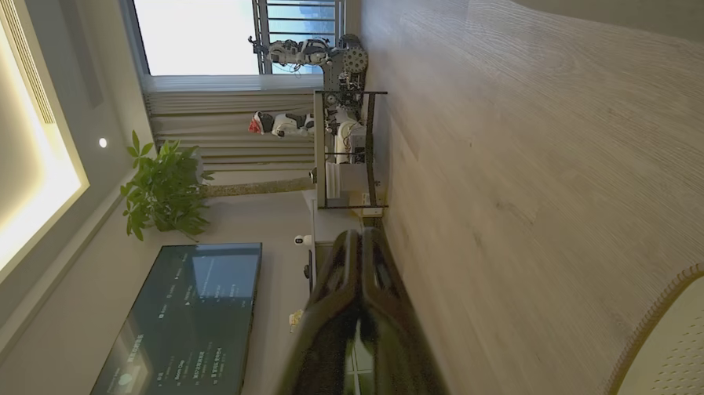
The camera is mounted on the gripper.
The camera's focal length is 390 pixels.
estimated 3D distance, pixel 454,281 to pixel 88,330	2.3 meters
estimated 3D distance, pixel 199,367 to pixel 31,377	1.0 meters
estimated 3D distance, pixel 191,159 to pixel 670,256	3.8 meters
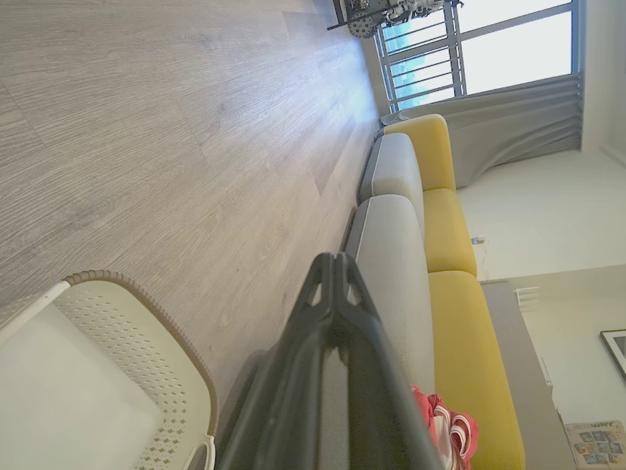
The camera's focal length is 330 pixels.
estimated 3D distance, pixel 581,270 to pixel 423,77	2.5 meters
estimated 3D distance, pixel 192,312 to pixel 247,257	0.2 meters
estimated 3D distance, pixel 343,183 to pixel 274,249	0.9 meters
